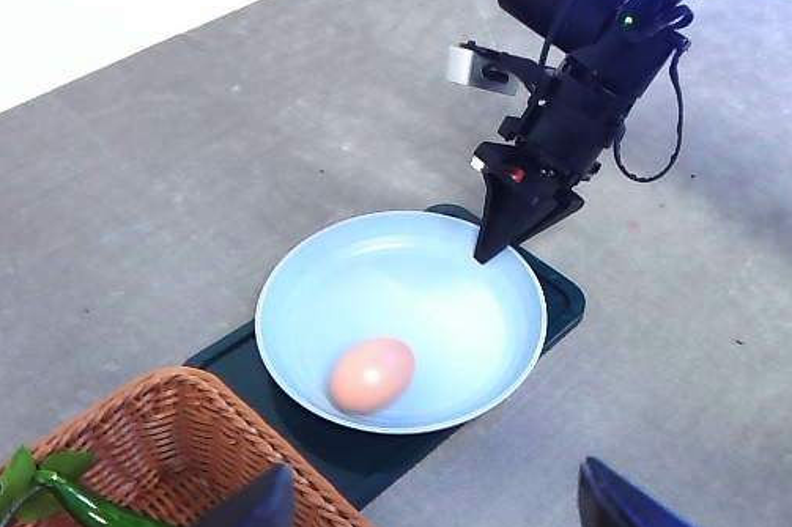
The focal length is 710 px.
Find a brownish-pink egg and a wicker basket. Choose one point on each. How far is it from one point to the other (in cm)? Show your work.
Brownish-pink egg: pixel (370, 375), depth ≈ 45.5 cm
Wicker basket: pixel (207, 434), depth ≈ 42.5 cm
Offset across the image ≈ 9.9 cm
Depth offset = 45.5 - 42.5 = 3.0 cm
Straight-line distance = √(offset across the image² + depth offset²) = √(9.9² + 3.0²) = 10.3 cm
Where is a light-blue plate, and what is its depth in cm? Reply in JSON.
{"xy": [396, 276], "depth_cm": 55.8}
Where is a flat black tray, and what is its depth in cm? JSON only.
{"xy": [559, 301], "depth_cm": 54.8}
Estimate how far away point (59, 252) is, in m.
0.577
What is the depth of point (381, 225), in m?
0.567
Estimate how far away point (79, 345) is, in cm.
51.5
